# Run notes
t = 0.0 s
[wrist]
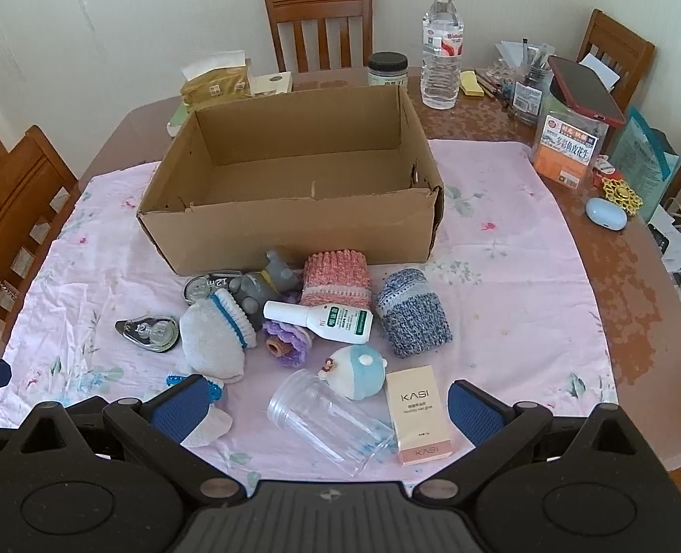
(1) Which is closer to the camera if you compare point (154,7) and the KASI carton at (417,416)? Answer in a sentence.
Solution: The closer one is the KASI carton at (417,416).
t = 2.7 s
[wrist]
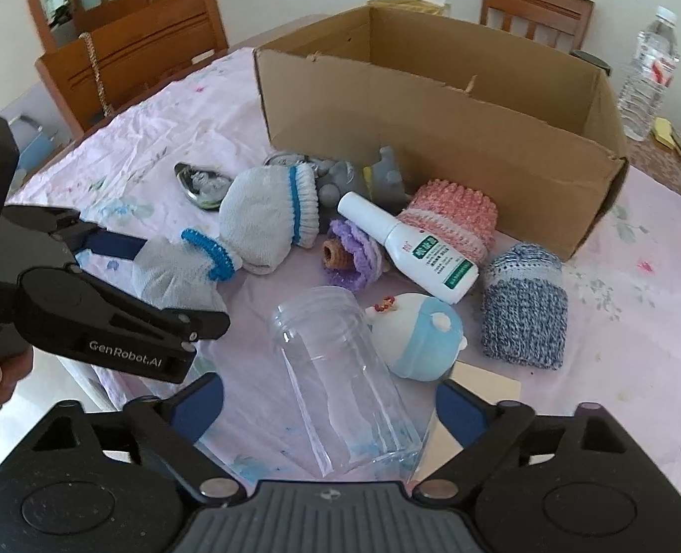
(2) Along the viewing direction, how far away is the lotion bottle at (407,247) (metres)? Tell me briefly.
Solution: Around 0.204 meters.
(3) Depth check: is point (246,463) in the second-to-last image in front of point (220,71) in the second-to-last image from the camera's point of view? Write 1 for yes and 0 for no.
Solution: 1
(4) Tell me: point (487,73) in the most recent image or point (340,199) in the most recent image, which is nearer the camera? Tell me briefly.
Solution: Should be point (340,199) in the most recent image.
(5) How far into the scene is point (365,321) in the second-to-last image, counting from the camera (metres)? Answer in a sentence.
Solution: It's about 0.307 meters away.
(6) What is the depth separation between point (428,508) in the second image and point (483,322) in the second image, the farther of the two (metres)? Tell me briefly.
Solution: Estimated 0.154 meters.
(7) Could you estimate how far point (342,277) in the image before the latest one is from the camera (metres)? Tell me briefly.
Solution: Approximately 0.345 meters.
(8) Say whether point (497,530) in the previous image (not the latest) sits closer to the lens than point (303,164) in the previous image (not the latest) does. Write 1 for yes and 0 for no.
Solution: 1
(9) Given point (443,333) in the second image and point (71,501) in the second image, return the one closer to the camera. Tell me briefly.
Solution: Point (71,501) in the second image, it seems.
